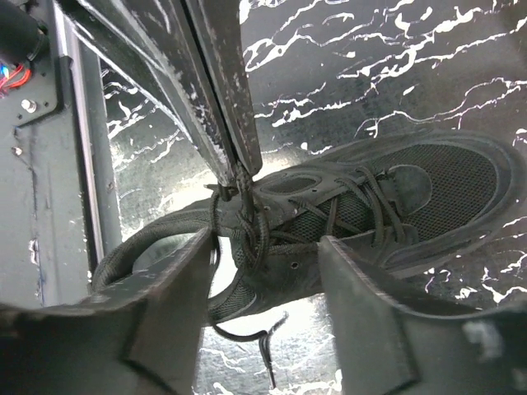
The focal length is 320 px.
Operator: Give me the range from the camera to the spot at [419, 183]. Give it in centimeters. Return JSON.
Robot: {"estimate_cm": 18.1}
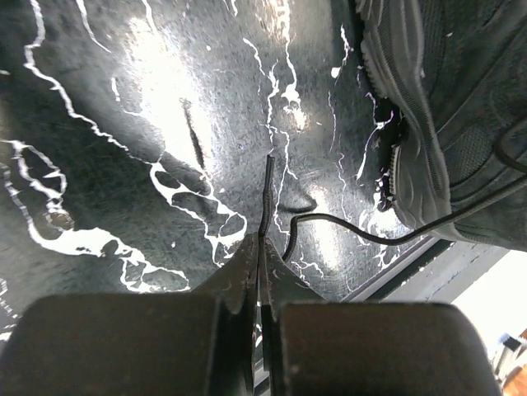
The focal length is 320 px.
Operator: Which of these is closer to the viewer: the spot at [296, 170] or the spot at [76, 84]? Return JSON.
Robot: {"estimate": "spot at [76, 84]"}
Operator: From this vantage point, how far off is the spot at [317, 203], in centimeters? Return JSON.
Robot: {"estimate_cm": 21.9}
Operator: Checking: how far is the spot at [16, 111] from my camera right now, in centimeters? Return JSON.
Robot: {"estimate_cm": 11.6}
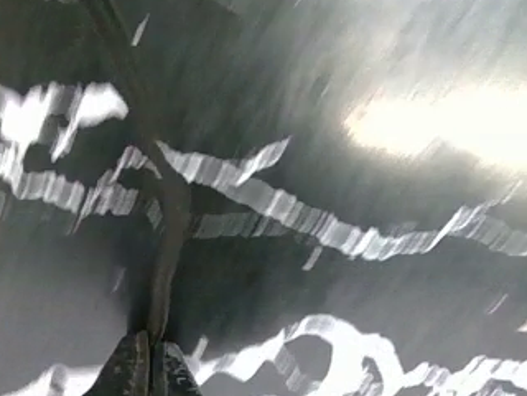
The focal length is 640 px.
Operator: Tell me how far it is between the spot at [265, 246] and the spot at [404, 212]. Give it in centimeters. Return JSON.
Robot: {"estimate_cm": 2.9}
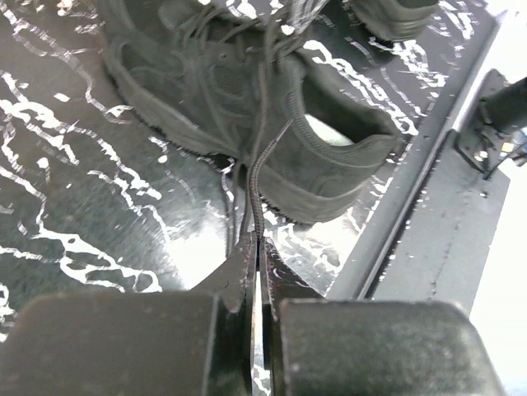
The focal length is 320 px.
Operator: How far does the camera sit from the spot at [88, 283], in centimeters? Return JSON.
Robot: {"estimate_cm": 23.8}
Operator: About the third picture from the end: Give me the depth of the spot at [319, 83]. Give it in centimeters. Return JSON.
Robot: {"estimate_cm": 17.8}
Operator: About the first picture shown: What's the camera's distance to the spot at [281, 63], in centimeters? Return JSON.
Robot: {"estimate_cm": 29.8}
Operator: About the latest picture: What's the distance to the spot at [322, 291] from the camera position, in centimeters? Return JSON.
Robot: {"estimate_cm": 30.7}
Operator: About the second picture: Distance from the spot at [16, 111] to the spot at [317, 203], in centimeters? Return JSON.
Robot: {"estimate_cm": 16.7}
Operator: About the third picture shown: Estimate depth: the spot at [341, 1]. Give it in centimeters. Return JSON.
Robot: {"estimate_cm": 12.2}
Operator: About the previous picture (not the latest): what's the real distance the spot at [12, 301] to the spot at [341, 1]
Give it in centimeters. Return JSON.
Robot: {"estimate_cm": 9.4}
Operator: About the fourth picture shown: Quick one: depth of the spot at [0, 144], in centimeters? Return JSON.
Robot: {"estimate_cm": 24.1}
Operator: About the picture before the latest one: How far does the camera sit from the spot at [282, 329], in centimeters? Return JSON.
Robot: {"estimate_cm": 14.5}
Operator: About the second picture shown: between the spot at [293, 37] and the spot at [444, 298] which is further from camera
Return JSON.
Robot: {"estimate": "spot at [444, 298]"}
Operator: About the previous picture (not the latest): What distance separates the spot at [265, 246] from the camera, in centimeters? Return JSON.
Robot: {"estimate_cm": 13.8}
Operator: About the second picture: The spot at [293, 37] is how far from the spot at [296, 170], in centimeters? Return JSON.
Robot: {"estimate_cm": 7.3}
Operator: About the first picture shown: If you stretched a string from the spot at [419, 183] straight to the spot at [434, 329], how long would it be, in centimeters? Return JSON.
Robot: {"estimate_cm": 15.0}
